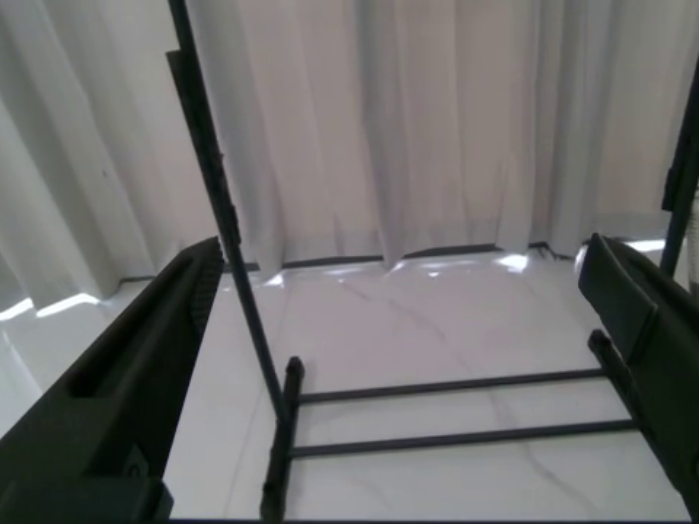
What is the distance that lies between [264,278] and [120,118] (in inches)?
23.67

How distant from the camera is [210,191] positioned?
0.703 m

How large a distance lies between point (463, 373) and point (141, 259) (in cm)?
107.8

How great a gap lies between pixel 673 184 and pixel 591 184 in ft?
1.947

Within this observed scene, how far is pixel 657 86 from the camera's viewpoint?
1.172m

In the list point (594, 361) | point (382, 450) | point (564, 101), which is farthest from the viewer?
point (564, 101)

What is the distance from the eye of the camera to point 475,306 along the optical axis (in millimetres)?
1270

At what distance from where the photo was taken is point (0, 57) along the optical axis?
3.931 ft

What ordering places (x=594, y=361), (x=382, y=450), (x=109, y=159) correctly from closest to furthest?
(x=382, y=450), (x=594, y=361), (x=109, y=159)

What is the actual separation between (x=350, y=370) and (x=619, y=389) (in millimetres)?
585

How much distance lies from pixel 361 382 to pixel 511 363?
349 millimetres

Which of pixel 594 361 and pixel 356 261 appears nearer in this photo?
pixel 594 361

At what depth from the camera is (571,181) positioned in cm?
128.5

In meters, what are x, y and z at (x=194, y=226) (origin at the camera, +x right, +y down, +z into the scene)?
(-0.489, -0.114, 1.514)

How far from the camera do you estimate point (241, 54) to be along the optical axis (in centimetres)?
119.6

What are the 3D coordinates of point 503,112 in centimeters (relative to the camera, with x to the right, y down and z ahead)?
(41.3, -40.1, 124.8)

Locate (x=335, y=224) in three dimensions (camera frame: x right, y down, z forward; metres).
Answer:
(-0.039, -0.114, 1.454)

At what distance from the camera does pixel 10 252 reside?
4.674ft

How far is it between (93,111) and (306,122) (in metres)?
0.579

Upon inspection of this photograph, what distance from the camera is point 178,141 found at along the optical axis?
1.350 meters

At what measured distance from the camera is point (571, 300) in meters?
1.242

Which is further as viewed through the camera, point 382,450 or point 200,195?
point 200,195

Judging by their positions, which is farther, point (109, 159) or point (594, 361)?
point (109, 159)
